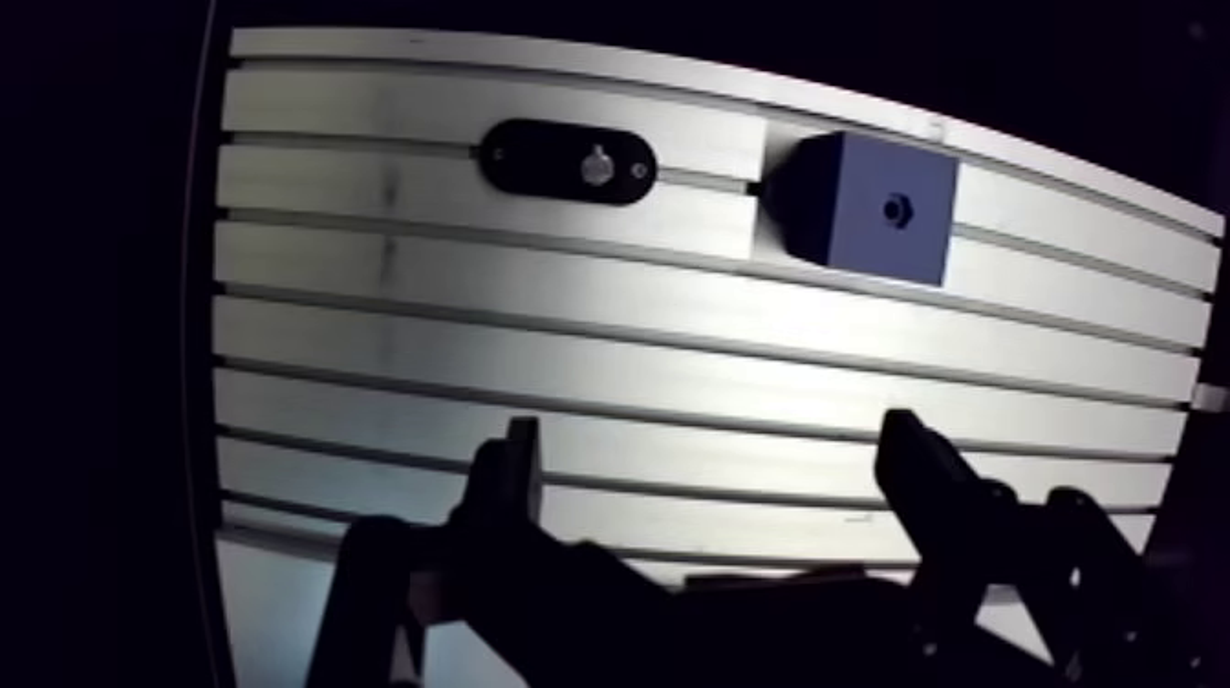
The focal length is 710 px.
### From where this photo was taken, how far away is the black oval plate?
39.5 centimetres

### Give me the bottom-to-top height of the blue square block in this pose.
7.2 centimetres

